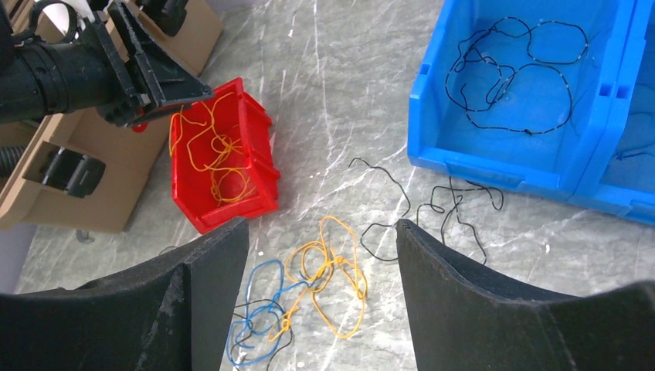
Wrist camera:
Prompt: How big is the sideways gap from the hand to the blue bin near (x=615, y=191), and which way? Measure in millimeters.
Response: 240 millimeters right to line up with the blue bin near (x=615, y=191).

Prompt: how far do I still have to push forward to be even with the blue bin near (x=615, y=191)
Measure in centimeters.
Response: 9.3 centimeters in the pointing direction.

